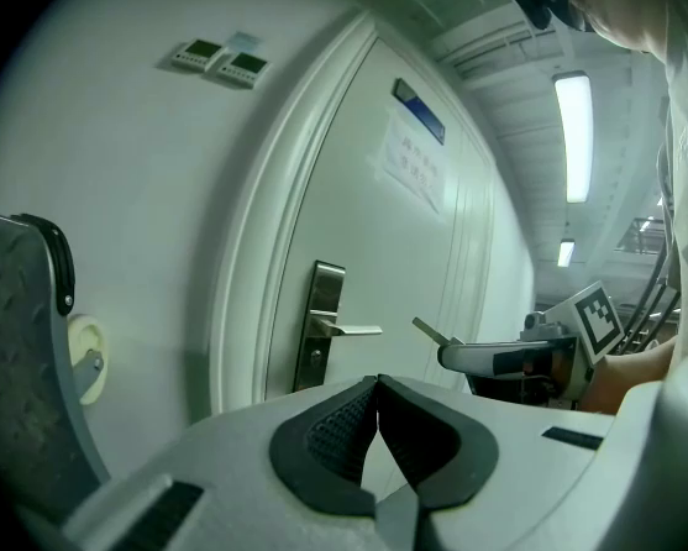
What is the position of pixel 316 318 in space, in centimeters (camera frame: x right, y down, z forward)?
(-5.7, 8.8, 38.2)

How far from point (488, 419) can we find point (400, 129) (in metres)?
0.684

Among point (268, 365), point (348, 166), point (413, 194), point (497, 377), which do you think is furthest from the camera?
point (413, 194)

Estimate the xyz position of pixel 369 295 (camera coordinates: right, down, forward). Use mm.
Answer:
(65, 52, 465)

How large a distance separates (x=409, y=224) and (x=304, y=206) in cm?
31.6

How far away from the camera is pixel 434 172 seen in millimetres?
580

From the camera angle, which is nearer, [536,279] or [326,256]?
[326,256]

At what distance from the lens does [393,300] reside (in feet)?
1.673

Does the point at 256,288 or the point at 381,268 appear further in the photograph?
the point at 381,268

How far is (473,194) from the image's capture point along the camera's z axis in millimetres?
758

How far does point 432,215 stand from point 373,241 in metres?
0.286

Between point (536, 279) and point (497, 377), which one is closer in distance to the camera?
point (497, 377)

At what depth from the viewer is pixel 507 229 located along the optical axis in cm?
116.3

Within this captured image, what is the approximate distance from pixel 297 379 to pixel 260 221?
1.052 ft

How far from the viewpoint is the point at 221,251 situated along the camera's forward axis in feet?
0.923

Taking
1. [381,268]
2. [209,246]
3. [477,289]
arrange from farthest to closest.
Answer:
[477,289] > [381,268] > [209,246]

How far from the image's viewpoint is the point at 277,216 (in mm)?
324

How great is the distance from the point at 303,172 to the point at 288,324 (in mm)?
302

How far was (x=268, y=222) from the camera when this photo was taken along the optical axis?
1.028ft

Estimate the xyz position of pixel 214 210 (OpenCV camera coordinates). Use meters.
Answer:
(-0.215, -0.107, 0.277)

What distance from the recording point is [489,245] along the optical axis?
2.781 feet

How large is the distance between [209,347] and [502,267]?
1.638m

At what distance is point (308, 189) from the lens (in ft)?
1.195
